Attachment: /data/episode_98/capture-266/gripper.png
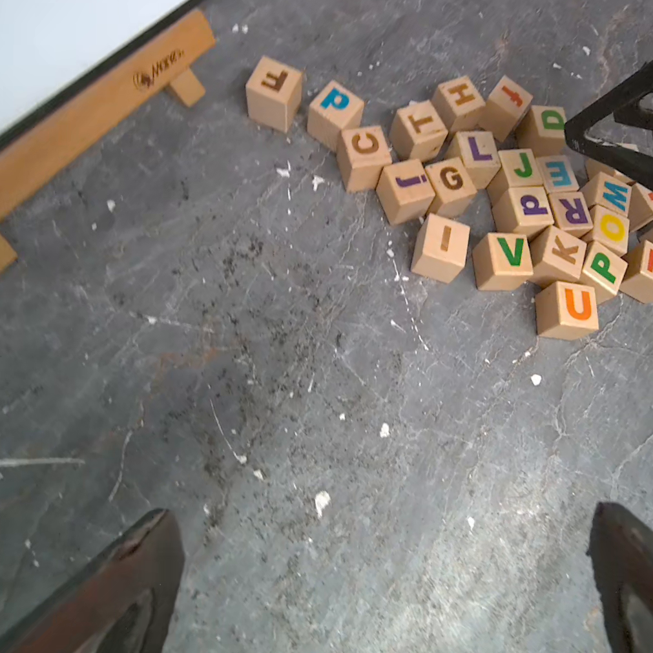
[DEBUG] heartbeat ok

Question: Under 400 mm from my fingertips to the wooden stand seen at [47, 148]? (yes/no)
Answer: Yes

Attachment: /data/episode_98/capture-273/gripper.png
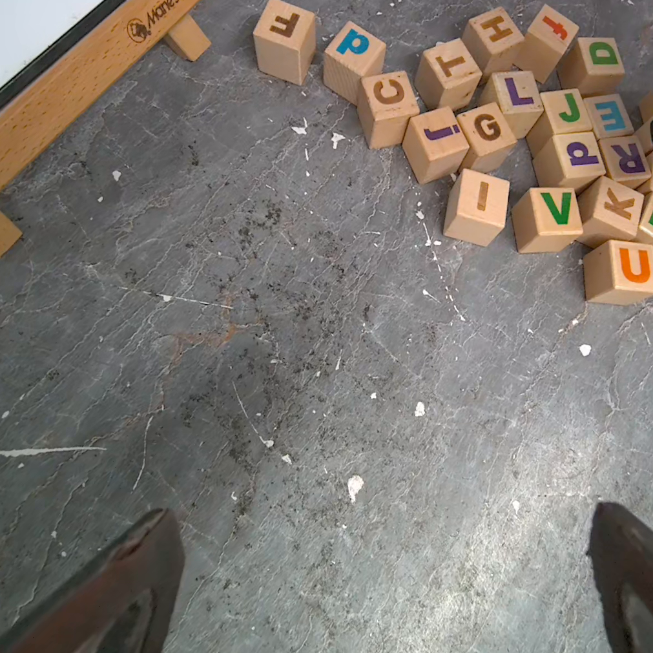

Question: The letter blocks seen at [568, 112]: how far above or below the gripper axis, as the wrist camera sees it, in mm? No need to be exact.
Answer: Up by 58 mm

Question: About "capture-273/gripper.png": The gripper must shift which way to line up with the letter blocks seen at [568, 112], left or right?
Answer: Right

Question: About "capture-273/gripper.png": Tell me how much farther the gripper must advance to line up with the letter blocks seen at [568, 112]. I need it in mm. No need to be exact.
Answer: Approx. 242 mm

